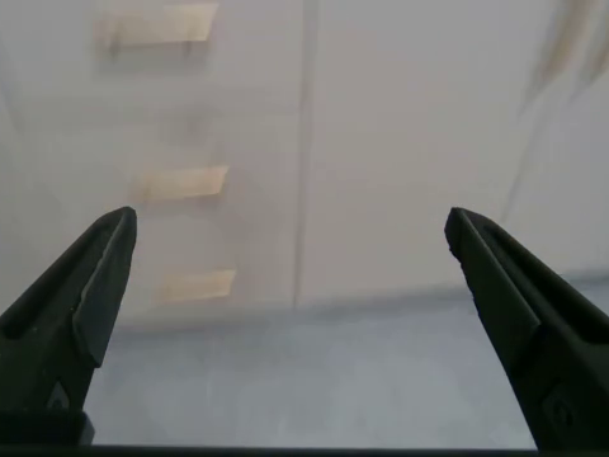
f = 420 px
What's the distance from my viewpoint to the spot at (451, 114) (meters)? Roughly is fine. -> 0.70 meters.
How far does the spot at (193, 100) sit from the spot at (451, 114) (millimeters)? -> 415 millimeters.
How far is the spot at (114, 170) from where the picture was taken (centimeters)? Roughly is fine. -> 62 centimeters.
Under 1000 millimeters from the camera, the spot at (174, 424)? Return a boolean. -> True
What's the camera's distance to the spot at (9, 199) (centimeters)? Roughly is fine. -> 60 centimeters.
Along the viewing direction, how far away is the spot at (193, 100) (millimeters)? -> 580 millimeters.
